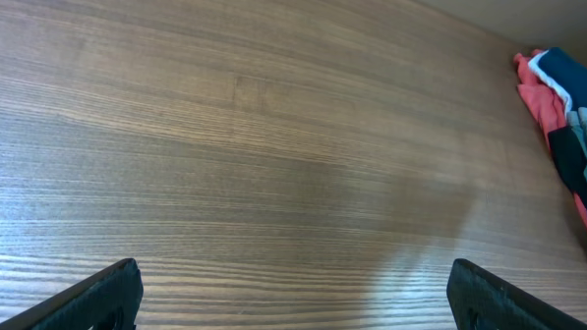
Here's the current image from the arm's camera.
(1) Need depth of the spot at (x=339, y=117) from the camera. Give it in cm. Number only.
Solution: 42.9
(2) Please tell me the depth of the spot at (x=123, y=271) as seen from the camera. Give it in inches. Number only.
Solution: 3.4
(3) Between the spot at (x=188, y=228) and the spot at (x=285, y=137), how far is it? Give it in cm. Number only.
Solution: 15.3
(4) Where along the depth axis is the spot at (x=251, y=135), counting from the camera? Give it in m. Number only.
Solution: 0.368
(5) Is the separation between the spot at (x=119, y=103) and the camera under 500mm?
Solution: Yes
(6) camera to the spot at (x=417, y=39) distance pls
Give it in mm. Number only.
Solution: 569
